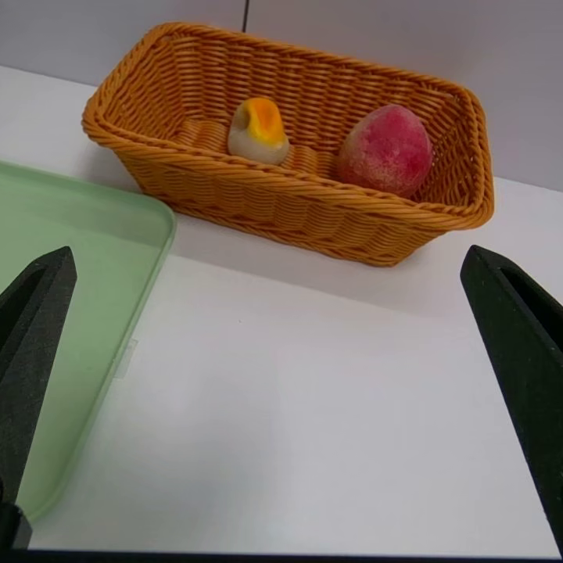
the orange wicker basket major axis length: 29.2 centimeters
